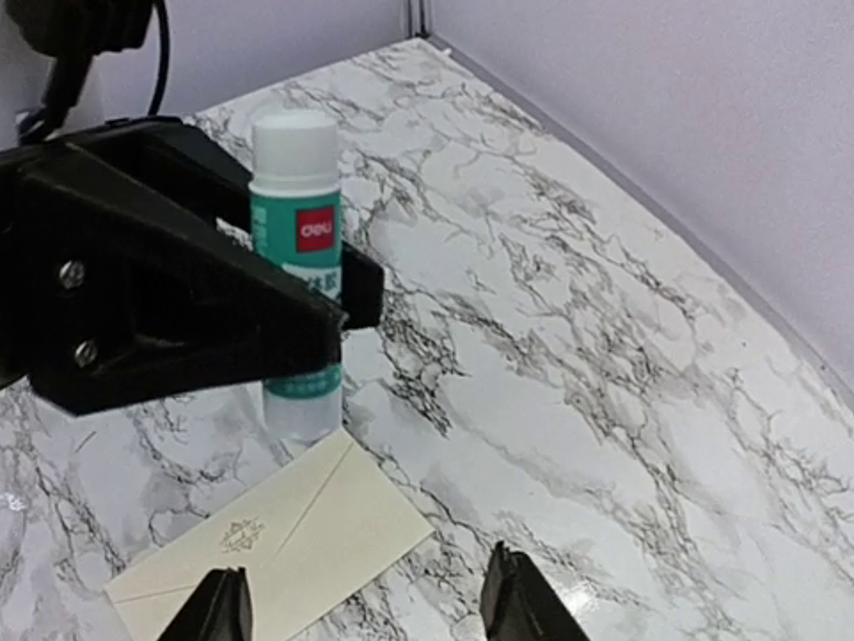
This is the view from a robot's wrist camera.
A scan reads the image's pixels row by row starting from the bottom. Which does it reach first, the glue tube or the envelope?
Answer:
the envelope
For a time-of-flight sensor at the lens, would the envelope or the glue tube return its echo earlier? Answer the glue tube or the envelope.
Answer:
the glue tube
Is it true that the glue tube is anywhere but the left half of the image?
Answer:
no
